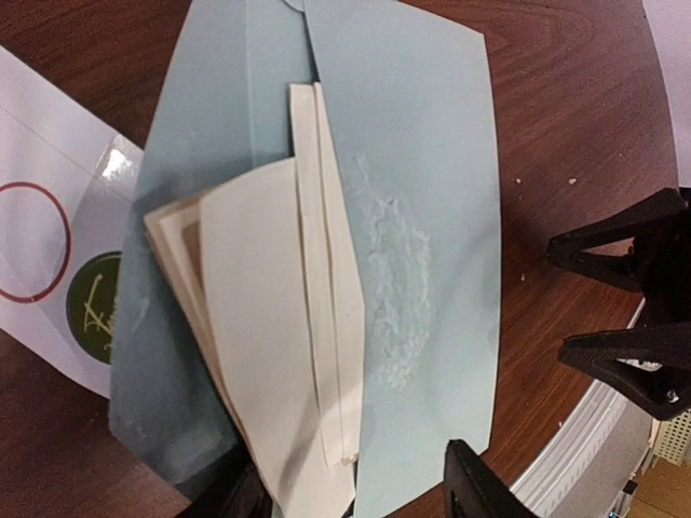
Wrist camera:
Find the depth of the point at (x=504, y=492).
0.063 m
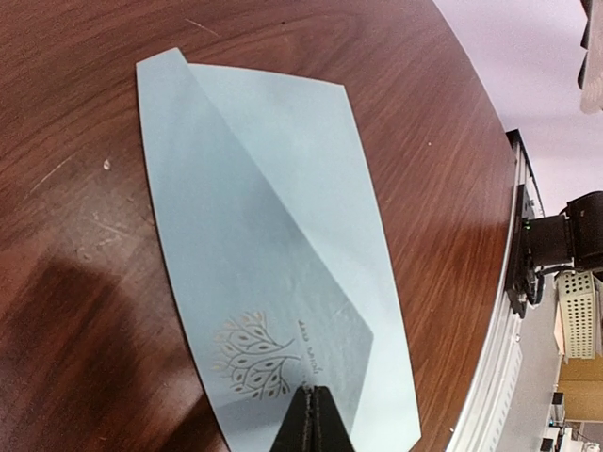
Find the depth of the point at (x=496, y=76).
0.382 m
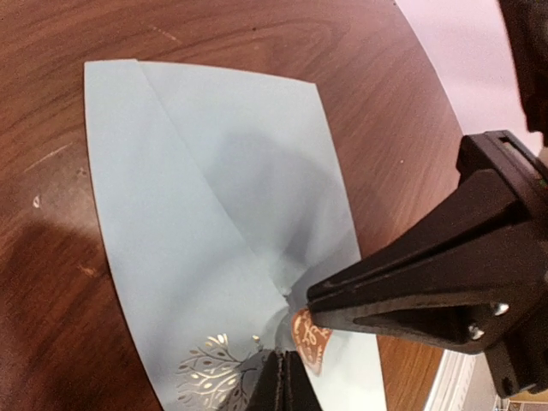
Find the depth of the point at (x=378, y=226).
0.162 m
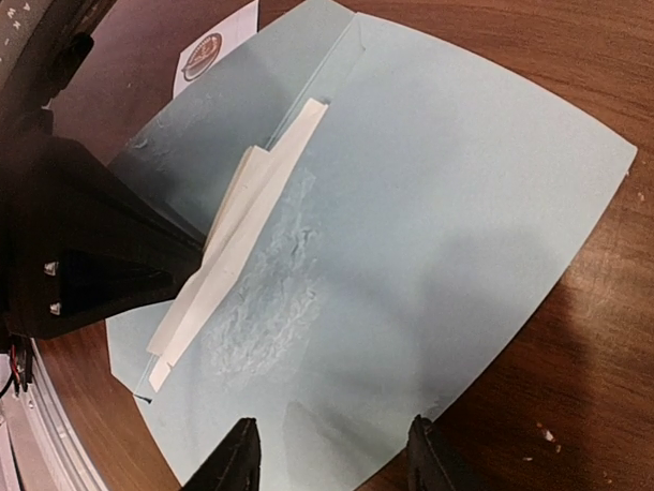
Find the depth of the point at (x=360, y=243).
0.111 m
